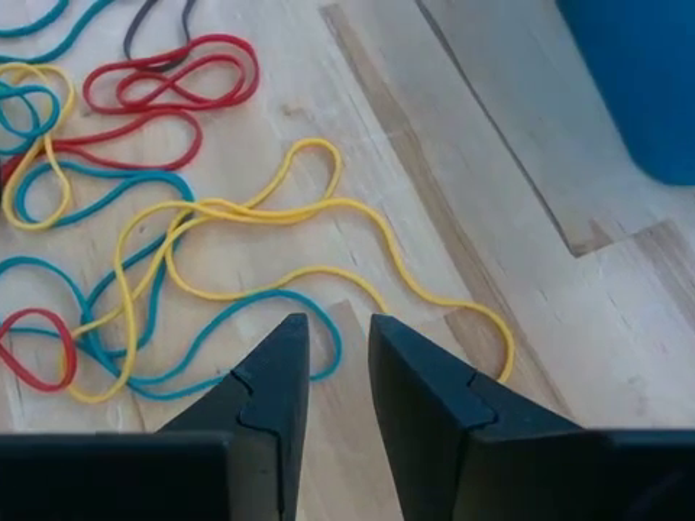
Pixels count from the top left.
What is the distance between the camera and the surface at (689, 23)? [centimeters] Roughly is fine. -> 16
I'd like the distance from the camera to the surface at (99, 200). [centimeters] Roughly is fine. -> 19
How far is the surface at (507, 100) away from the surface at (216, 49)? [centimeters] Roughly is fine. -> 13
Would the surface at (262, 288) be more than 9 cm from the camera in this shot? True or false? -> true
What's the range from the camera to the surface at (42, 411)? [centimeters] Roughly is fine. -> 16
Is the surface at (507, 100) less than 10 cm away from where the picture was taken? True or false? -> false
